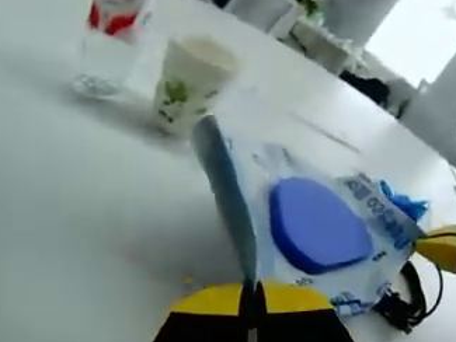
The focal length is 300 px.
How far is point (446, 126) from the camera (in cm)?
144.3
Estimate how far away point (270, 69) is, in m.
0.613
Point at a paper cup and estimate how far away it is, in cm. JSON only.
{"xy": [201, 67], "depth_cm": 22.5}
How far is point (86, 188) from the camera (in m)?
0.177
